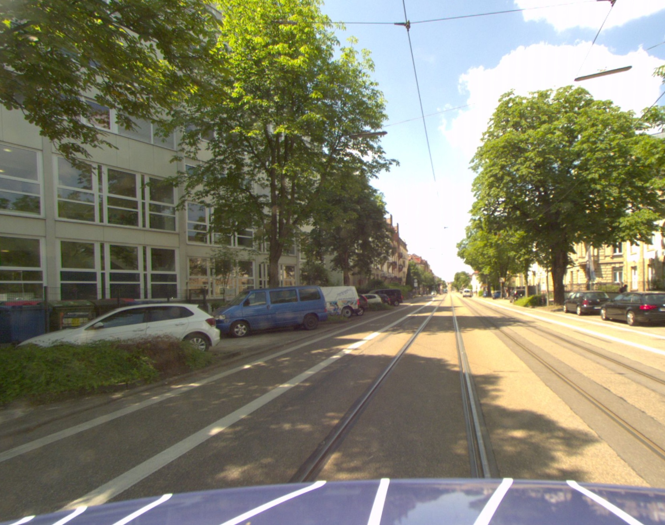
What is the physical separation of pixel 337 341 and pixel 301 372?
4.69m

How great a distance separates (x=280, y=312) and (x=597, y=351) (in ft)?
36.6

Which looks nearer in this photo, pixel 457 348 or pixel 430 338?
pixel 457 348

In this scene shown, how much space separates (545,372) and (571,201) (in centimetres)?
2085

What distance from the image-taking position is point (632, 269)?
32700mm

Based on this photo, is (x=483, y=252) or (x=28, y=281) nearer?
(x=28, y=281)

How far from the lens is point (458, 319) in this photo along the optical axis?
1946 cm

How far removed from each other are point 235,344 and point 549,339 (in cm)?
1067

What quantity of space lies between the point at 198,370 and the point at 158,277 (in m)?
14.4

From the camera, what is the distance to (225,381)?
7529mm

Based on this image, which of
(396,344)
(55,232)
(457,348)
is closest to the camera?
(457,348)

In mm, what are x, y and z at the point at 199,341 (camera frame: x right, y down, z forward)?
(-3300, 2052, 9735)

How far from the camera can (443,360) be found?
8150 mm

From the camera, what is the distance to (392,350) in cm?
984

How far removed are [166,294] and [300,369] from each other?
1525cm

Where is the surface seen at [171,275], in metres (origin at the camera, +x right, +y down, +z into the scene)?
(-8.50, 0.85, 21.29)

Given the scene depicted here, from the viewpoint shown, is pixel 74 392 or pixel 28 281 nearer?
pixel 74 392

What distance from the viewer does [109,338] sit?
28.9ft

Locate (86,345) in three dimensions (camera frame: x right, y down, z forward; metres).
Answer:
(-5.19, 1.84, 8.58)

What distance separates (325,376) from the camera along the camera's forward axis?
727 centimetres

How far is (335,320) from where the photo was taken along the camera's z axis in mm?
18933

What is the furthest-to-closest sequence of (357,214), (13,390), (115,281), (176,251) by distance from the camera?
(357,214), (176,251), (115,281), (13,390)

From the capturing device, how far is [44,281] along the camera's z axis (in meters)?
17.7
